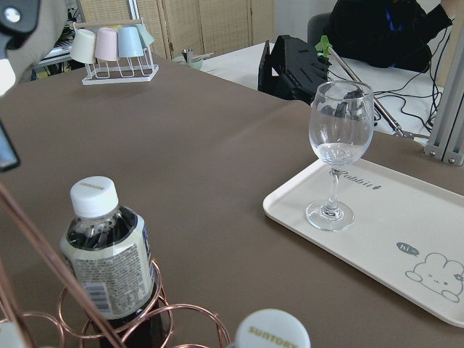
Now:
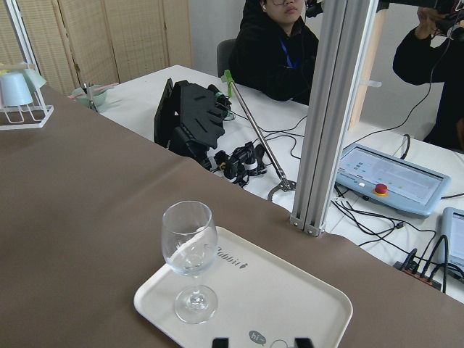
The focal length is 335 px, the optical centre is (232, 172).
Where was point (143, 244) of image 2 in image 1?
[263, 166]
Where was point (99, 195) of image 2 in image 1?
[212, 128]
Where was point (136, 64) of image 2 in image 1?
[222, 49]
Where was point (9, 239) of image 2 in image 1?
[132, 158]
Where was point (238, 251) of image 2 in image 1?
[368, 175]
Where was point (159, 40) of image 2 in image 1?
[244, 26]
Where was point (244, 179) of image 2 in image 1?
hidden
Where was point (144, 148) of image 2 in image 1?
[249, 95]
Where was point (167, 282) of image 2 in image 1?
[293, 196]
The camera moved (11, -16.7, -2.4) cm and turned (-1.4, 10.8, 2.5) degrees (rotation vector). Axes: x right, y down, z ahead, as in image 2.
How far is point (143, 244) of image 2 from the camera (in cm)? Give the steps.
Same point in image 1: (263, 166)
Lens distortion: small
With the camera's turn undone = (263, 166) rotated by (1.4, -10.8, -2.5) degrees = (199, 158)
Disparity in y = 158 - 244 = -86 px
Pixels from centre = 158 - 172 = -14 px
Depth = (focal length * move down - pixels from centre * move ahead) / disparity = (335 * (-16.7) - (-14) * (-2.4)) / (-86) = (-5594.5 - 33.6) / (-86) = -5628.1 / (-86) = 65.4 cm
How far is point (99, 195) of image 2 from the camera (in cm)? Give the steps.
Same point in image 1: (212, 128)
Lens distortion: small
With the camera's turn undone = (212, 128) rotated by (1.4, -10.8, -2.5) degrees = (145, 121)
Disparity in y = 121 - 195 = -74 px
Pixels from centre = 121 - 172 = -51 px
Depth = (focal length * move down - pixels from centre * move ahead) / disparity = (335 * (-16.7) - (-51) * (-2.4)) / (-74) = (-5594.5 - 122.4) / (-74) = -5716.9 / (-74) = 77.3 cm
